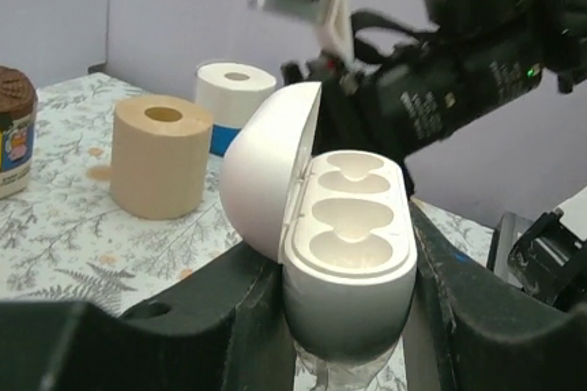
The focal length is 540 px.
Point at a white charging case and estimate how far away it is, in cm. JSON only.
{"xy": [326, 215], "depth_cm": 10.4}
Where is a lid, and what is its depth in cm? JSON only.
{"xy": [264, 162], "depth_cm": 9.3}
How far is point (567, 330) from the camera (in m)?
0.039
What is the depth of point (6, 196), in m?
0.566
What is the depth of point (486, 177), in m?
0.813
